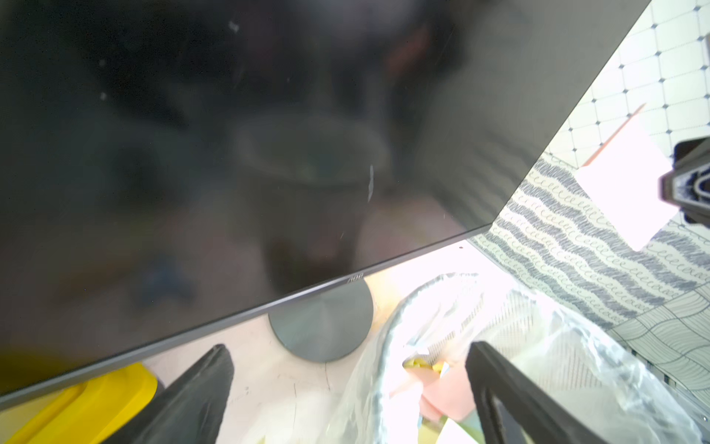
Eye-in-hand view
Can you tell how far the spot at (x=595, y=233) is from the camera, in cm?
53 centimetres.
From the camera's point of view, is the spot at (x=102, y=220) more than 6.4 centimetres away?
yes
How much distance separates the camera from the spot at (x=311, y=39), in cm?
I'd say 13 centimetres.
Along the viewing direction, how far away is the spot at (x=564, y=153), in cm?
Depth: 53 centimetres.
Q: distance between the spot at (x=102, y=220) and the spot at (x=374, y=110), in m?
Around 0.17 metres, point to point.
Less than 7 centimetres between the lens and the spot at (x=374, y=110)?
no
